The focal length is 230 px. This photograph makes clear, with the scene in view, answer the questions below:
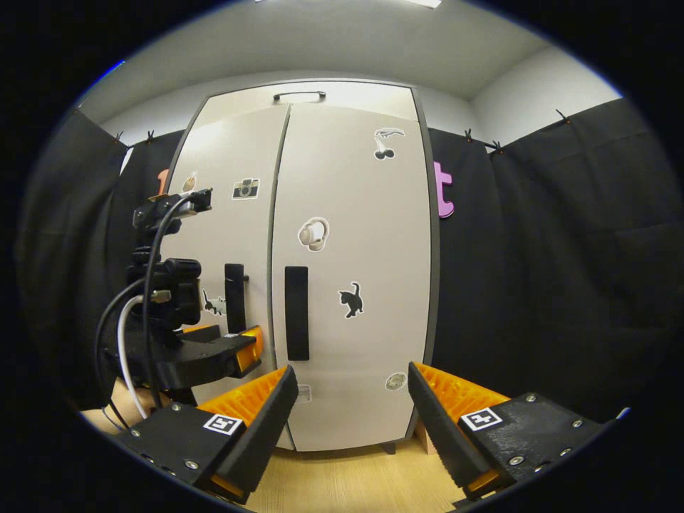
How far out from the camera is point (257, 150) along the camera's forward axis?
38.8 cm

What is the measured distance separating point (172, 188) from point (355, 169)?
384 millimetres

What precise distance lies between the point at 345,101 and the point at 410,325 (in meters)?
0.613

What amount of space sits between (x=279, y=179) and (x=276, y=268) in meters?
0.180

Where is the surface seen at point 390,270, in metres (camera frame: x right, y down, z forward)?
(0.087, 0.028, 0.402)

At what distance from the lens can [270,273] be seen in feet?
1.215

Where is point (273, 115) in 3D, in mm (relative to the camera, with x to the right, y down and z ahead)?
(-148, -343, 392)

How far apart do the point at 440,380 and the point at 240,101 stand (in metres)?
0.739

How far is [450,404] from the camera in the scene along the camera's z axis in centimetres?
8.3

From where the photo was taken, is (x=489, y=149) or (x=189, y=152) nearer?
(x=189, y=152)

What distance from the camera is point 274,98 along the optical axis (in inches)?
17.85

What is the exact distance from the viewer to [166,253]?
0.353 m

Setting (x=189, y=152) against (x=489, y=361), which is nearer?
(x=189, y=152)

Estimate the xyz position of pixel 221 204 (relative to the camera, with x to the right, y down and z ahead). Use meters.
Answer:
(-0.225, -0.110, 0.379)

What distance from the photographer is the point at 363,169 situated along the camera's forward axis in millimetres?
405

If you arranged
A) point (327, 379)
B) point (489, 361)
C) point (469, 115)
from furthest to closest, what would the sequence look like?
point (469, 115) → point (489, 361) → point (327, 379)

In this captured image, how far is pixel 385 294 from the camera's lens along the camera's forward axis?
1.307 ft

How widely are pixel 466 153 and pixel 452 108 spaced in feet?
4.009

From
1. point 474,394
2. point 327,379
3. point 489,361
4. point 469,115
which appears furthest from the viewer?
point 469,115

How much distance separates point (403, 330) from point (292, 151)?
1.435 ft

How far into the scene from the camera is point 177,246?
0.359m

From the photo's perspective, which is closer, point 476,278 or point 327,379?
point 327,379

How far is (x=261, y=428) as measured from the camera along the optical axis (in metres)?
0.072
